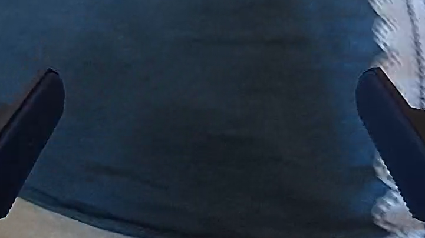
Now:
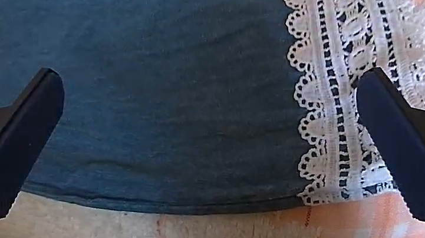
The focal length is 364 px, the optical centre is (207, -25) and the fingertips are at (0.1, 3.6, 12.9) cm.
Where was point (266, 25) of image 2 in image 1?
[348, 32]
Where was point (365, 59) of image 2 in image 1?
out of view
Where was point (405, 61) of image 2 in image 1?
out of view
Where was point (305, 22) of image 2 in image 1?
[398, 38]
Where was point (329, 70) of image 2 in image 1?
[424, 99]
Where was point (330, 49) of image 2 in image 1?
out of view
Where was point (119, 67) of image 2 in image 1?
[156, 48]
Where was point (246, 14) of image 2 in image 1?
[325, 14]
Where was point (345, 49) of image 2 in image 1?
out of view
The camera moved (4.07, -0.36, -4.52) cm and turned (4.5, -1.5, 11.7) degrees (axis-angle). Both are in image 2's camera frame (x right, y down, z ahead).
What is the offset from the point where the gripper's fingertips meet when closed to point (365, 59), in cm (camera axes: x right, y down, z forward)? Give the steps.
In image 1: out of view, so can't triangulate
Estimated depth ~ 15.6 cm
Right of the camera ~ 7.4 cm
Down from the camera ~ 4.0 cm
Offset = (right, down, depth) - fingertips = (7.4, 4.0, 15.6) - (0.1, 3.6, 12.9) = (7.3, 0.4, 2.7) cm
Between the fingers? no
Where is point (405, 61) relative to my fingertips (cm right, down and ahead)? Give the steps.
In image 1: out of view, so can't triangulate
Estimated depth ~ 15.0 cm
Right of the camera ~ 9.4 cm
Down from the camera ~ 4.1 cm
Offset = (right, down, depth) - fingertips = (9.4, 4.1, 15.0) - (0.1, 3.6, 12.9) = (9.3, 0.5, 2.1) cm
Between the fingers? no
